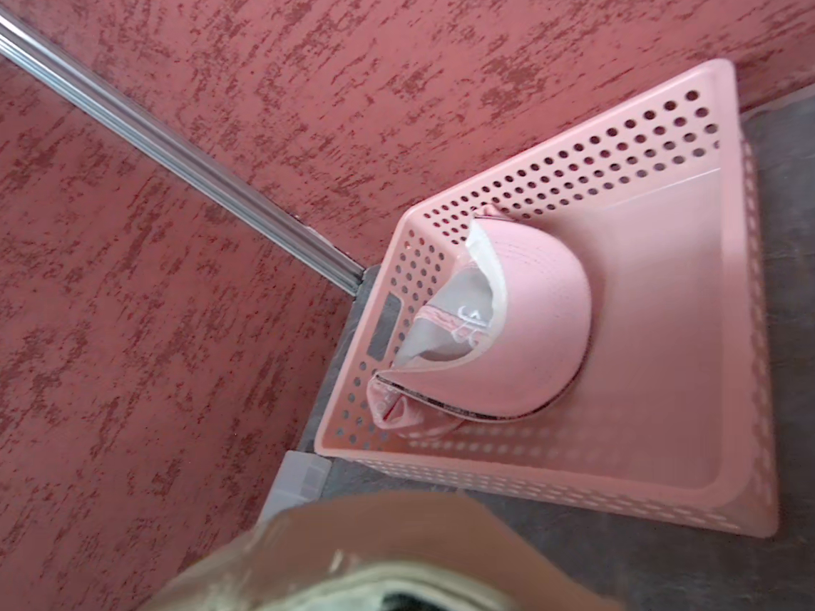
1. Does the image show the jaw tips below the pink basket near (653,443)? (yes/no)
Yes.
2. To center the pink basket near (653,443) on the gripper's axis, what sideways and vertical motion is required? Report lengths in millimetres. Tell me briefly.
It's 129 mm to the right and 135 mm down.
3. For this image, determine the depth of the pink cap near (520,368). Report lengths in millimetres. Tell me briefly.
About 379 mm.
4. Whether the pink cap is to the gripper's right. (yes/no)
yes
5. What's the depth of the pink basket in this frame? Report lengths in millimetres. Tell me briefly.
Somewhere near 291 mm.
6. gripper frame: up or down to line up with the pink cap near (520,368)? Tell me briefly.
Move the gripper down.
